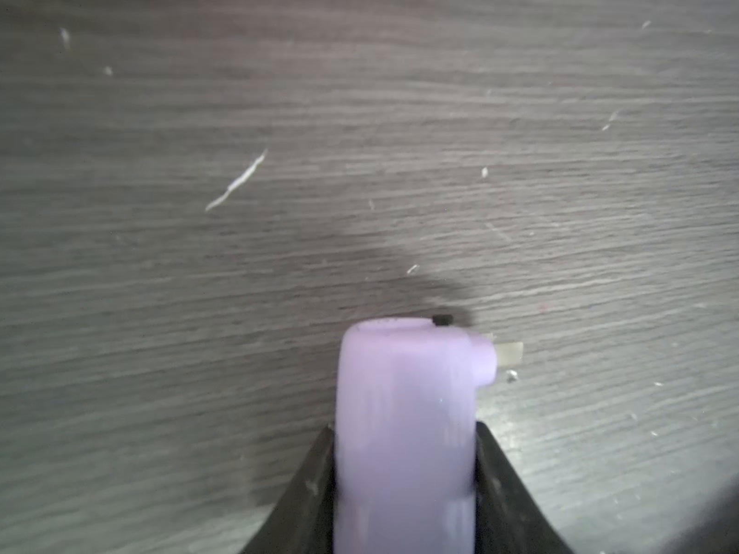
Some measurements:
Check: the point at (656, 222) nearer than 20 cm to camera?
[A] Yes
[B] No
A
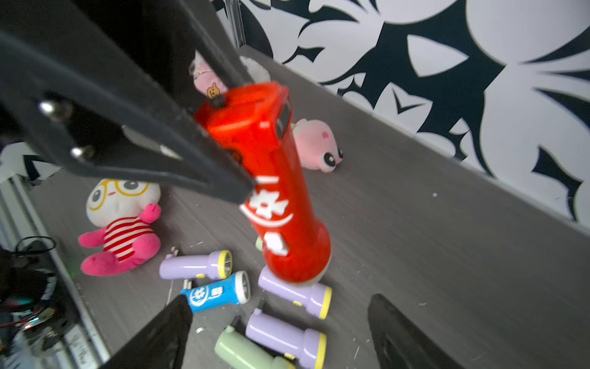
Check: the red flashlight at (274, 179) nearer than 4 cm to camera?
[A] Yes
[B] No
B
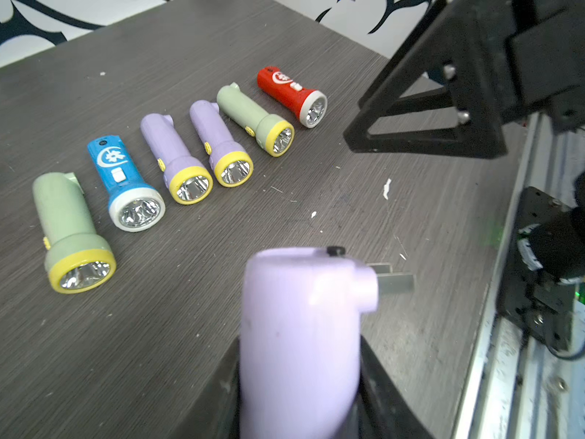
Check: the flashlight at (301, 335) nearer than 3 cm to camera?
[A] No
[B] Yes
A
